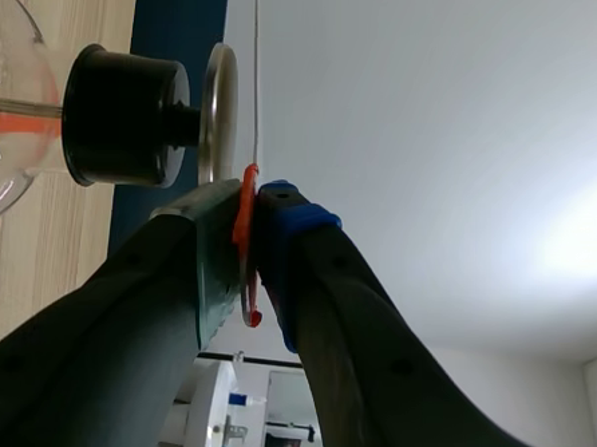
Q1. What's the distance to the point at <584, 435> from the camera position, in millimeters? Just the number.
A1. 2456

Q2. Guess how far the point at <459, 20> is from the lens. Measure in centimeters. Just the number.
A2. 100.5

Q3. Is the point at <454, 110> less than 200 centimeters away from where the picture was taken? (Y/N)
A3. Y

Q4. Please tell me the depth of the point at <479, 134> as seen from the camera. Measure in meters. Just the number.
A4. 1.281

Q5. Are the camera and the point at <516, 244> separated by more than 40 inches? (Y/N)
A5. Y

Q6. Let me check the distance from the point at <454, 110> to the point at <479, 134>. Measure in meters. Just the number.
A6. 0.111

